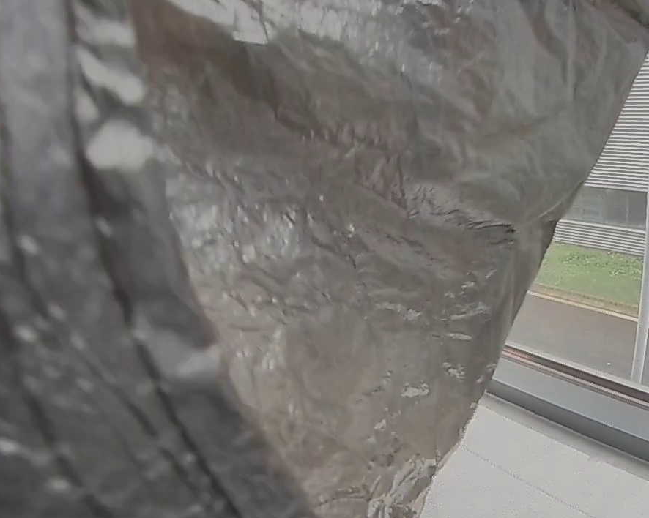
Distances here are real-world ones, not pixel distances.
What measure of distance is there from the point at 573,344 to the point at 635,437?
187 mm

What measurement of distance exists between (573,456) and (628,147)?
43.0 cm

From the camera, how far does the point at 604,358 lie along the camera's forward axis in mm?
459

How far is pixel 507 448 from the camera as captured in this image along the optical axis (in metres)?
0.47

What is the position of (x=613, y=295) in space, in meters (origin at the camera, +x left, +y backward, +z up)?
(-0.393, -0.420, -0.042)

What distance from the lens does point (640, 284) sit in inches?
14.93

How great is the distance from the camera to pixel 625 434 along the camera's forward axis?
36.3 centimetres

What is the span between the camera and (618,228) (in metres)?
0.39

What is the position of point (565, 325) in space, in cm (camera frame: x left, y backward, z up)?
(-37.3, -50.7, -10.0)

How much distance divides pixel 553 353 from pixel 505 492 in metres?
0.26

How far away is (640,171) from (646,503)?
428 mm

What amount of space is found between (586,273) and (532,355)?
19.5 centimetres

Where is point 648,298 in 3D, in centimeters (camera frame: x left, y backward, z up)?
(-41.7, -37.2, -4.2)

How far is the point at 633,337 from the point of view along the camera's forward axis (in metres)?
0.41

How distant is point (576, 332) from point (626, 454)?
20.8cm

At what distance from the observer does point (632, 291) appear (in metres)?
0.39

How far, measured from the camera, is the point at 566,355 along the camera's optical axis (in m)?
0.52

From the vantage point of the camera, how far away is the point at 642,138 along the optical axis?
325 mm
